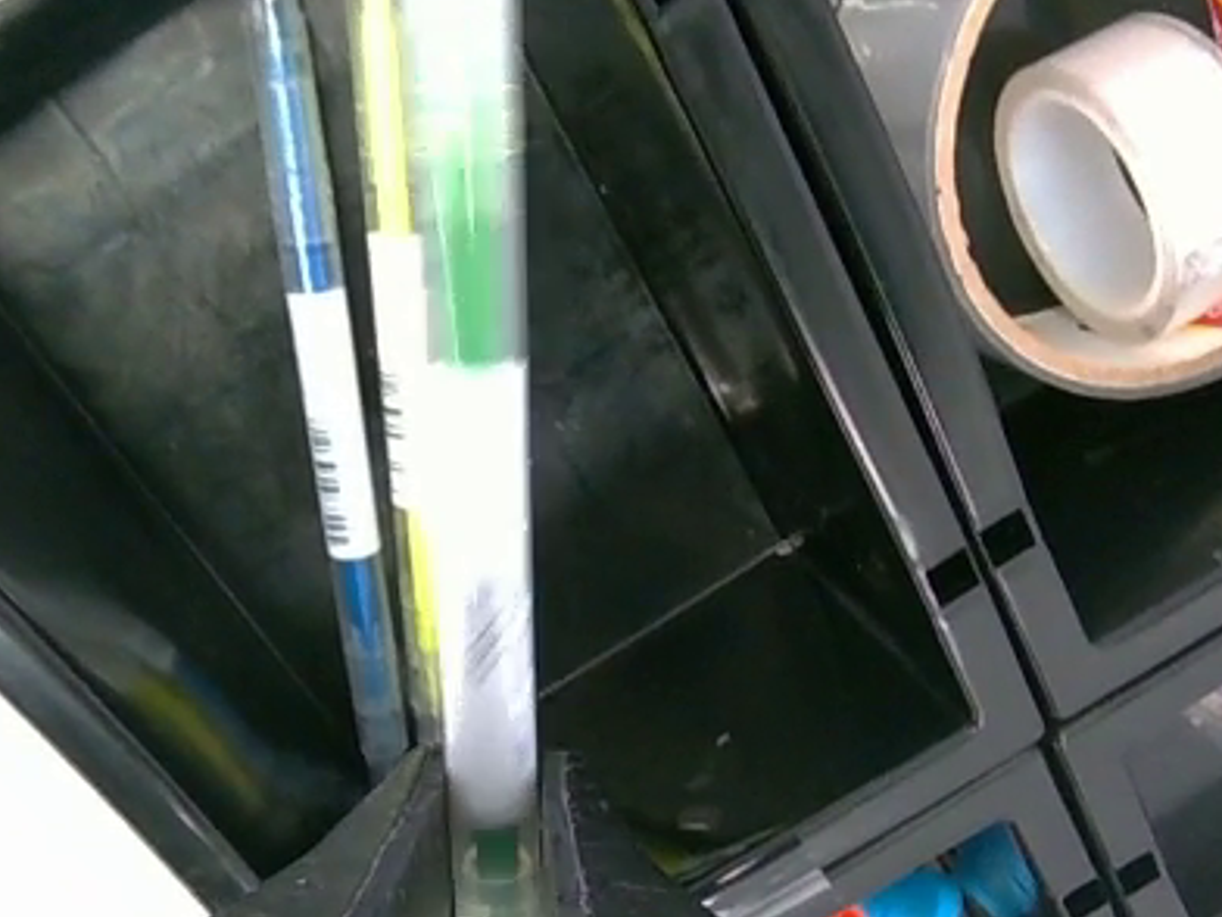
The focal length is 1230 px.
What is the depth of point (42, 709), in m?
0.157
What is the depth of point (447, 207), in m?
0.104
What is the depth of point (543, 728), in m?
0.249
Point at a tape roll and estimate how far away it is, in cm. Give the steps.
Location: (1154, 201)
Edges: (1077, 41), (1210, 306)
Size in pixels = √((1210 − 1077)² + (306 − 41)²) = 297 px
Real size ≈ 4.8 cm
Depth = focal length × real size ÷ size in pixels = 1230 × 4.8 ÷ 297 = 19.9 cm
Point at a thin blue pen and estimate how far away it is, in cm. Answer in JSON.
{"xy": [288, 107], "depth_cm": 19.7}
